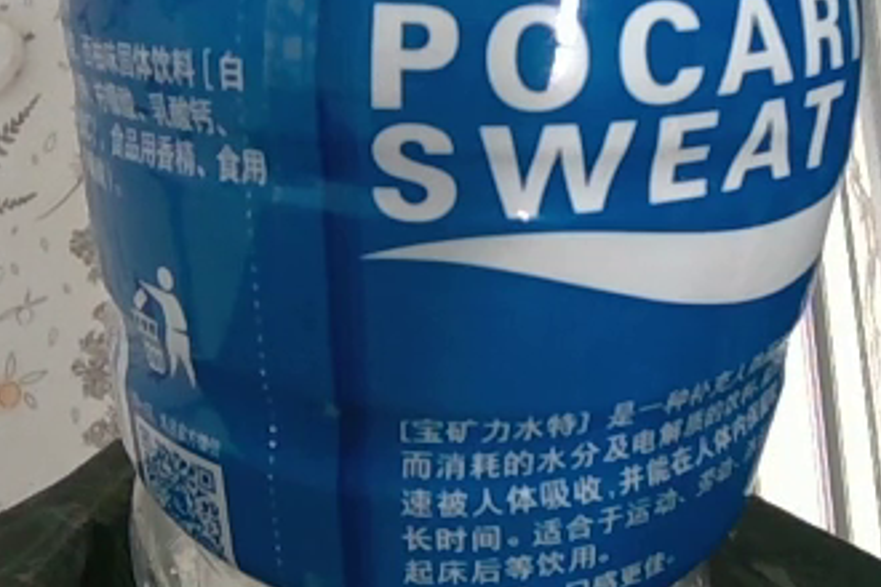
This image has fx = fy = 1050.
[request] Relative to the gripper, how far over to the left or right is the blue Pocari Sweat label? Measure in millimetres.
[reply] Right: 3 millimetres.
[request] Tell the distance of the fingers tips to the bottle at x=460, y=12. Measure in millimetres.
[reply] 97 millimetres.
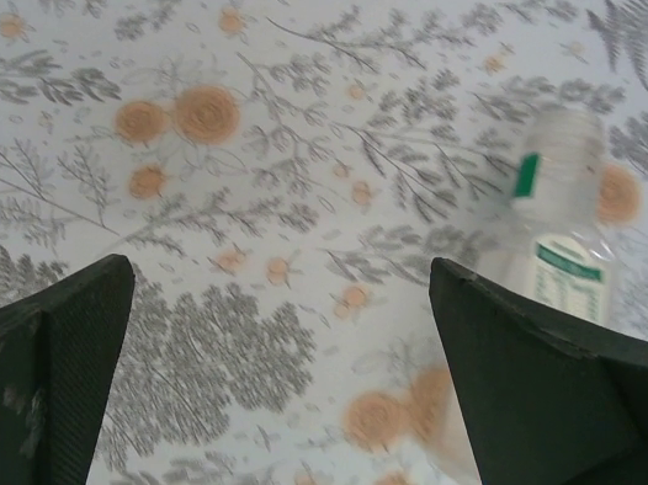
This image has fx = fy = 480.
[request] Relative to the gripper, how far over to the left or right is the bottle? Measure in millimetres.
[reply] Right: 130 millimetres.
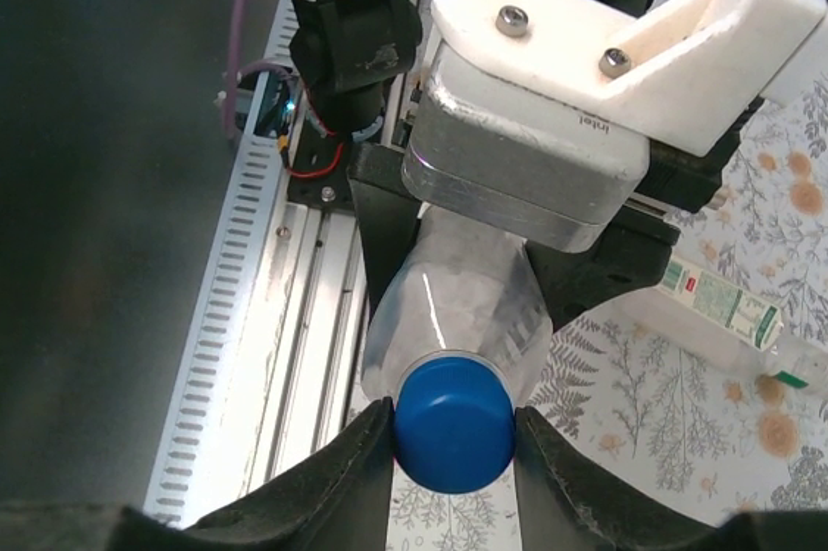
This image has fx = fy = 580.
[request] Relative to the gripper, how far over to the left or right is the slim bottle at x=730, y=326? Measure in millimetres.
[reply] Right: 223 millimetres.
